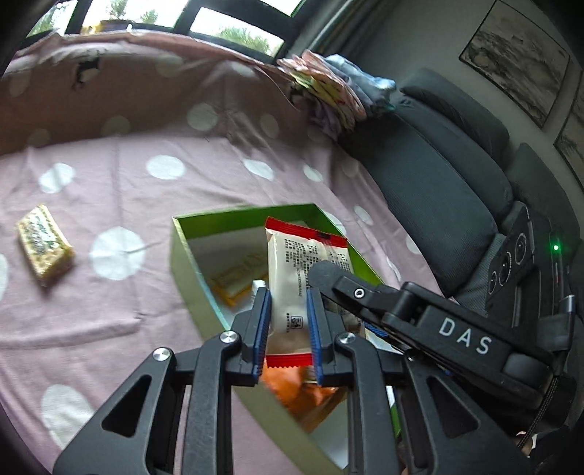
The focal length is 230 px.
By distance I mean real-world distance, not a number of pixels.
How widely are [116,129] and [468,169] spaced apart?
1.055 metres

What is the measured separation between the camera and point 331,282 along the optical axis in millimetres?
117

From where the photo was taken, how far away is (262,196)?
0.385 metres

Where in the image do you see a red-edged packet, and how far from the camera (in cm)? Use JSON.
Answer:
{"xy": [296, 289], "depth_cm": 13.2}

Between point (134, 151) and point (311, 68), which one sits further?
point (311, 68)

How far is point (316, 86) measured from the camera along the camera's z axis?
0.553m

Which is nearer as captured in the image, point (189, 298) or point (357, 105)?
point (189, 298)

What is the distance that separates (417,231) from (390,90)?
519mm

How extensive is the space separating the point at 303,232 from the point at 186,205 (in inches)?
8.06

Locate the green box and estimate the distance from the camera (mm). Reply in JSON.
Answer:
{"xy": [183, 252], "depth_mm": 166}

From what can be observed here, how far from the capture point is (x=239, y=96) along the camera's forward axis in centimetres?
44.7

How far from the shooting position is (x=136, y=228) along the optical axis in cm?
22.0

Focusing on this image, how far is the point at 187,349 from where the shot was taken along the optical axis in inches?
6.62

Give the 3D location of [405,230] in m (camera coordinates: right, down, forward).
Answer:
(0.337, -0.025, 0.613)

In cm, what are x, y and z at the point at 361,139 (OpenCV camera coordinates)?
(23.9, -35.1, 71.1)

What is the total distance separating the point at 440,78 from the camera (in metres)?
0.651

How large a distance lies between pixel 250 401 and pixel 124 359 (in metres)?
0.113

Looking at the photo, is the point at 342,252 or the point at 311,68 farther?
the point at 311,68

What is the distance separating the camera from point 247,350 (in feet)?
0.238
